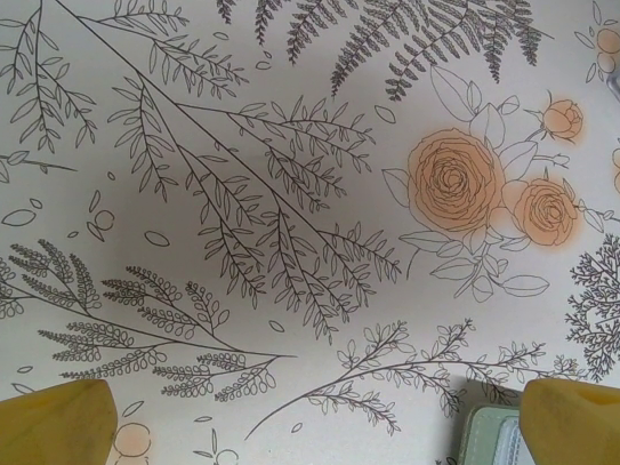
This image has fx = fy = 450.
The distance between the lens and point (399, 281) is 157 mm.
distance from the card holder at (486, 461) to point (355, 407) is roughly 50 mm
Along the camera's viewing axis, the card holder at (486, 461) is 150 mm out.
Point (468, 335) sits 161 mm from the camera.
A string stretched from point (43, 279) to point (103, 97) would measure 59 mm.
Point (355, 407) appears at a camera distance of 150 mm.
